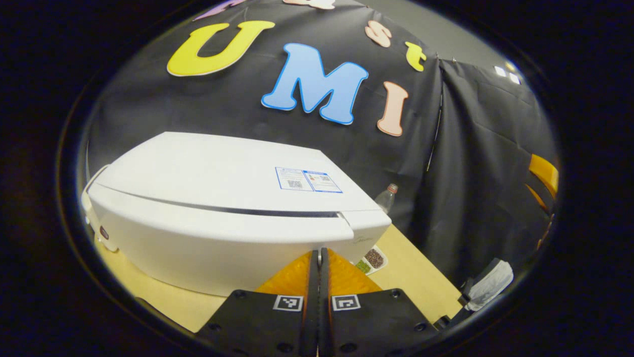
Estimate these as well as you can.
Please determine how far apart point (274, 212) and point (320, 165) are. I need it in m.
0.170 m
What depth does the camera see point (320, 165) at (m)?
0.298 m
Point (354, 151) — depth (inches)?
25.2 in
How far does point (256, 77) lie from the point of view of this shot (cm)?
38.2 cm
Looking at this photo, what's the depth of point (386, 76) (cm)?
54.1 cm
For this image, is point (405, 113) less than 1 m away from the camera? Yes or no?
yes
